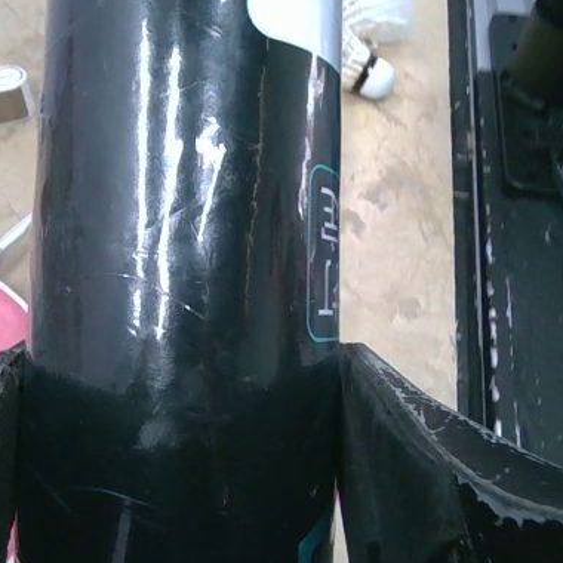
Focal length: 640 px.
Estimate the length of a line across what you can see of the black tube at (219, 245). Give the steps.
True size ≈ 5.5 cm
Edge pixels: (35, 245), (335, 246)
Apparent size = √((335 − 35)² + (246 − 245)²) = 300 px
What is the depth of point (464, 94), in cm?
44.8
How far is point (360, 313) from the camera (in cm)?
32.8
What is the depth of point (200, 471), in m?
0.103
